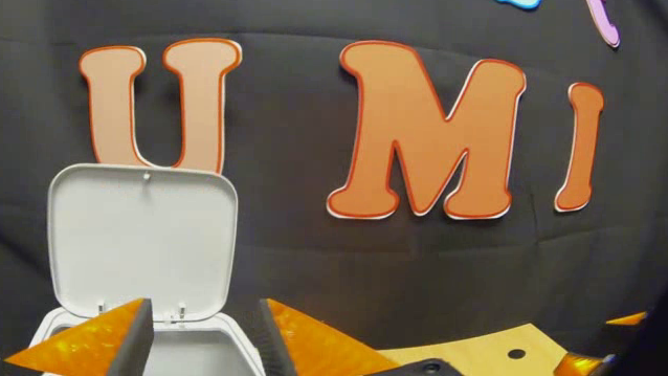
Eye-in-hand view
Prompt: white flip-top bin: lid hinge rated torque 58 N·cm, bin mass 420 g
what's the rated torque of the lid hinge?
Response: 58 N·cm

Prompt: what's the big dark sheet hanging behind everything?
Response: a black cloth backdrop

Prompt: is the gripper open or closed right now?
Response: open

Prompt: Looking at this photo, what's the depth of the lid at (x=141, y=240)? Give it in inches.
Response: 12.6 in, roughly.

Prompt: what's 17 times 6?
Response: 17 times 6 is 102.

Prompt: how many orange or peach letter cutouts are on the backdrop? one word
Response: three

